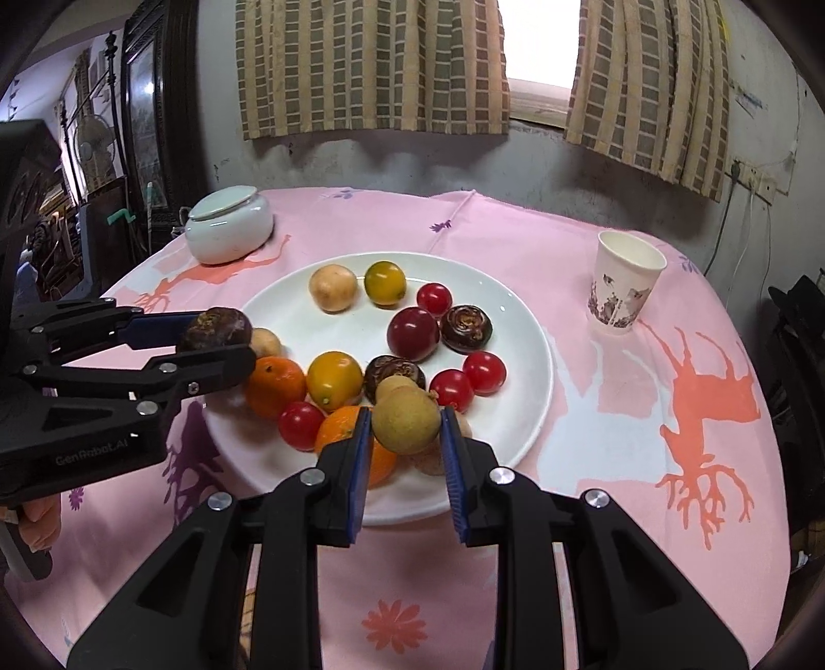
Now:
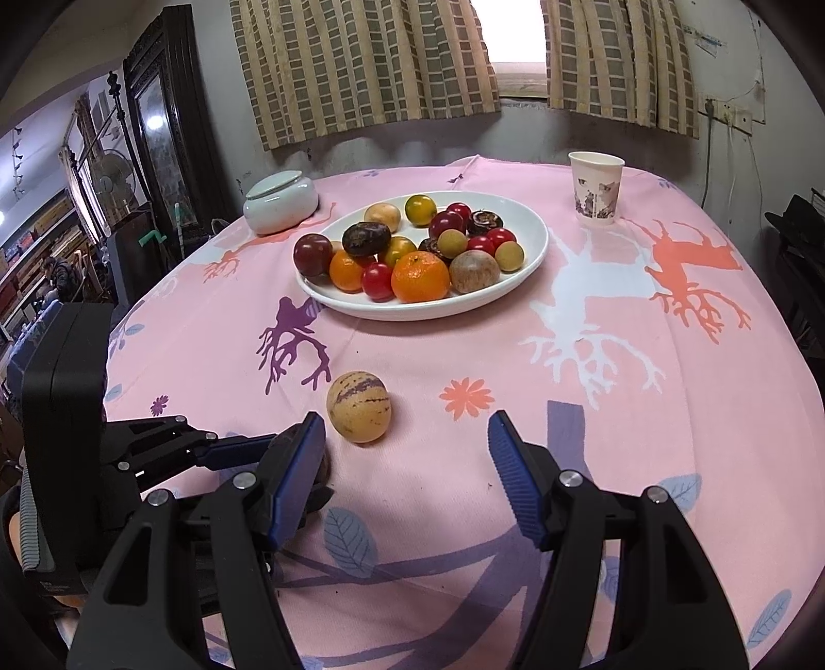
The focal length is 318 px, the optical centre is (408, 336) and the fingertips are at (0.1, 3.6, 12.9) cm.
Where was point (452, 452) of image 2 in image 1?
out of view
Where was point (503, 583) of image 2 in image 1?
out of view
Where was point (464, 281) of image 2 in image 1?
[418, 461]
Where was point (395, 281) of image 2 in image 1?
[321, 443]
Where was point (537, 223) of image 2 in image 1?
[537, 339]
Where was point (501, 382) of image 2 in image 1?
[441, 614]
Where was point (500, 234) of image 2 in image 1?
[485, 363]
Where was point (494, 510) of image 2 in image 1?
out of view
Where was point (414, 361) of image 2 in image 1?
[339, 568]
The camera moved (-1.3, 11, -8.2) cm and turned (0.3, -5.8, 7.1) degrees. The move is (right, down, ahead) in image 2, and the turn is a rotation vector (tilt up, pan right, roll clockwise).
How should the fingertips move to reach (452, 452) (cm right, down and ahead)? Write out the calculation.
In image 1: out of view, so can't triangulate
Estimated depth ~ 16.8 cm
Right of the camera ~ 2.5 cm
Down from the camera ~ 6.4 cm
Offset = (right, down, depth) - fingertips = (2.5, 6.4, 16.8) - (0.1, 3.6, 12.9) = (2.4, 2.8, 3.9) cm
Between the fingers? no
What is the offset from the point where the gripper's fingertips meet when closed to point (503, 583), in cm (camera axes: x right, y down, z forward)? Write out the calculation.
In image 1: out of view, so can't triangulate
Estimated depth ~ 11.0 cm
Right of the camera ~ 4.4 cm
Down from the camera ~ 11.5 cm
Offset = (right, down, depth) - fingertips = (4.4, 11.5, 11.0) - (0.1, 3.6, 12.9) = (4.3, 7.9, -1.9) cm
Between the fingers? no
